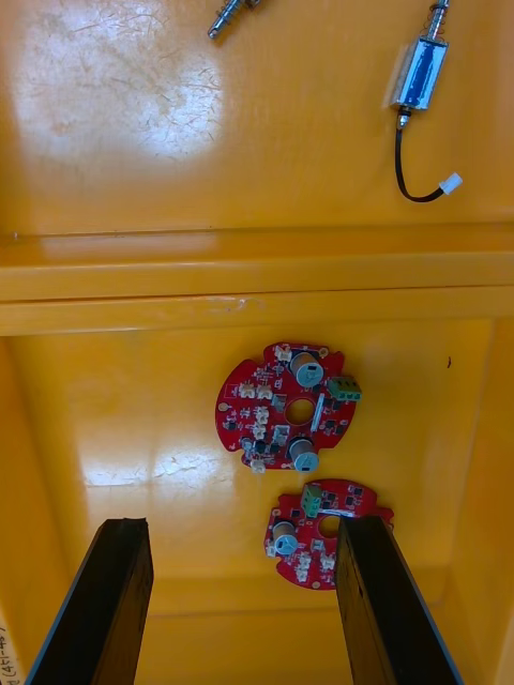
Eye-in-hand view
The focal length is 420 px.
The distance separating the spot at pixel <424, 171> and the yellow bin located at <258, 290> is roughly 4.8 inches.
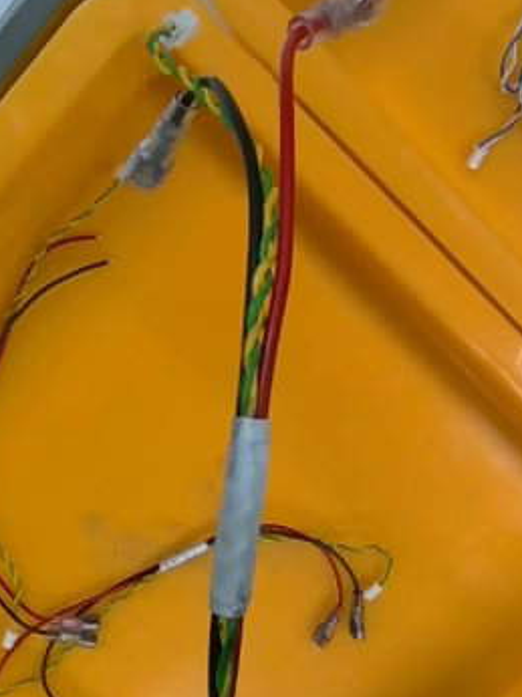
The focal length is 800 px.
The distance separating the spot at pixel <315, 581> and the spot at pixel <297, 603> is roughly 0.5 inches.
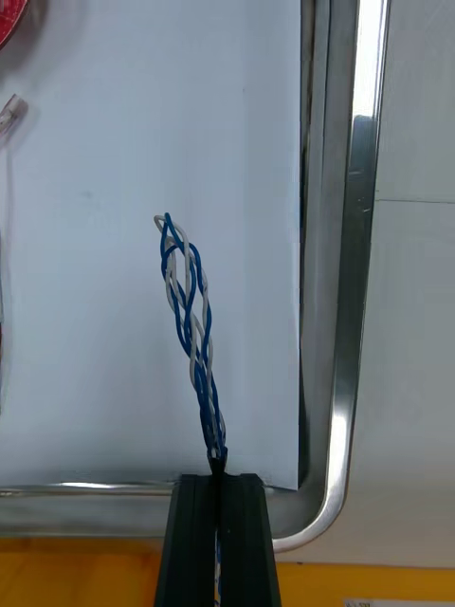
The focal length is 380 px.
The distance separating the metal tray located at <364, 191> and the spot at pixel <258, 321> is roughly 3.1 inches.
